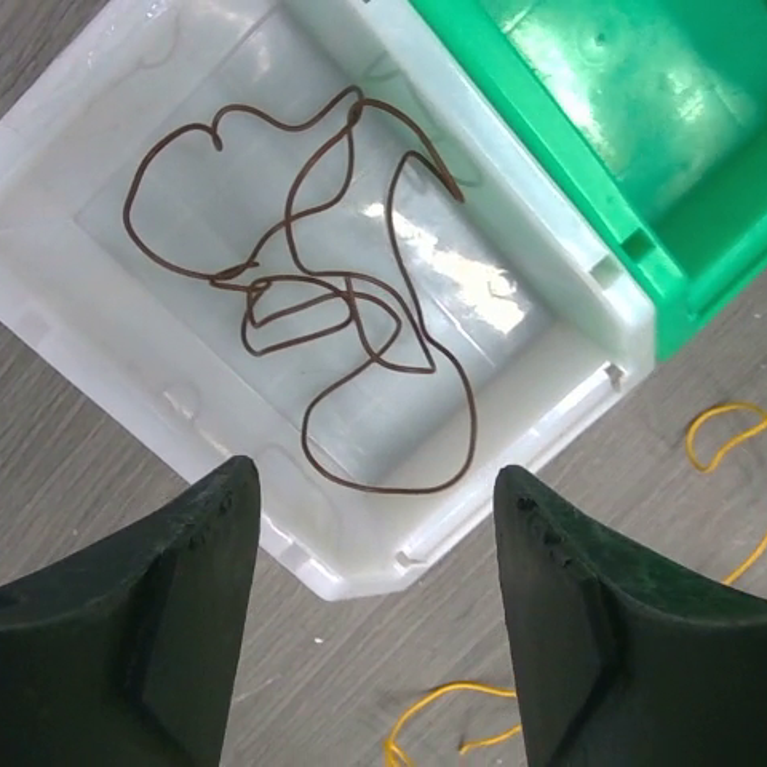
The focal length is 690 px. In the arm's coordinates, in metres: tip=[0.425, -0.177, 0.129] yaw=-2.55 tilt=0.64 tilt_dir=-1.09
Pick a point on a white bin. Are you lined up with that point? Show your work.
White bin: pixel (537, 307)
Spot straight below the gripper: (353, 367)
Offset right in the image ~ 0.067 m
Offset up in the image ~ 0.021 m
Image right, in the arm's axes = (cos(yaw), sin(yaw)) = (cos(-2.55), sin(-2.55)) = (-0.830, -0.558)
Image up, in the arm's axes = (-sin(yaw), cos(yaw)) = (0.558, -0.830)
Move = offset right * image right + offset up * image up = 0.067 * (-0.830, -0.558) + 0.021 * (0.558, -0.830) = (-0.044, -0.055) m
New position = tip + move = (0.425, -0.177) + (-0.044, -0.055) = (0.381, -0.232) m
Distance to move = sqrt((-0.044)**2 + (-0.055)**2) = 0.070 m
Lined up (within 0.02 m)? 0.070 >= 0.02, so no
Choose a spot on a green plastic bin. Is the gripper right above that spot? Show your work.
Green plastic bin: pixel (707, 112)
Spot straight below the gripper: (353, 367)
Offset right in the image ~ 0.125 m
Offset up in the image ~ 0.089 m
Image right, in the arm's axes = (cos(yaw), sin(yaw)) = (cos(-2.55), sin(-2.55)) = (-0.830, -0.558)
Image up, in the arm's axes = (-sin(yaw), cos(yaw)) = (0.558, -0.830)
Move = offset right * image right + offset up * image up = 0.125 * (-0.830, -0.558) + 0.089 * (0.558, -0.830) = (-0.054, -0.144) m
New position = tip + move = (0.425, -0.177) + (-0.054, -0.144) = (0.371, -0.321) m
Distance to move = sqrt((-0.054)**2 + (-0.144)**2) = 0.154 m
Lined up (within 0.02 m)? 0.154 >= 0.02, so no
